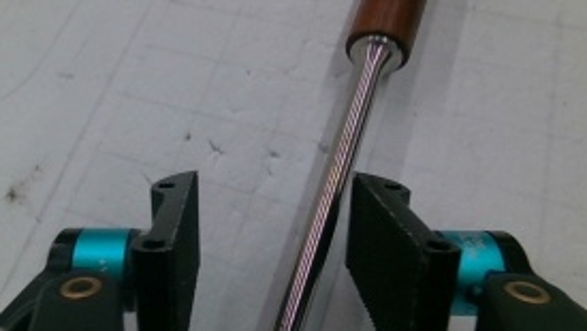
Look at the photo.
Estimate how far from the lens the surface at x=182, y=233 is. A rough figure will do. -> 8 centimetres
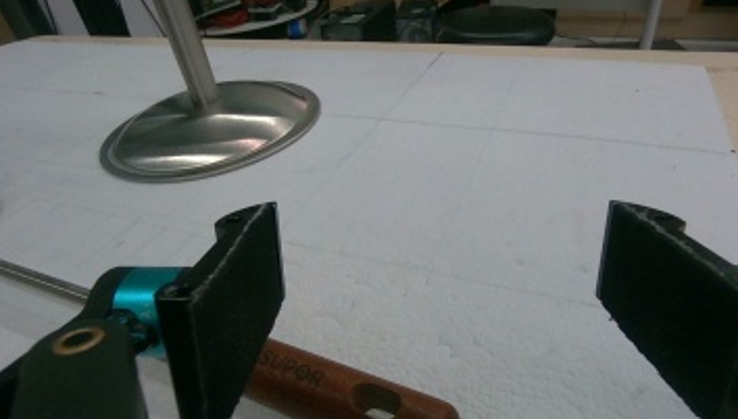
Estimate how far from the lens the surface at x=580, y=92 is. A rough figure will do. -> 29 centimetres
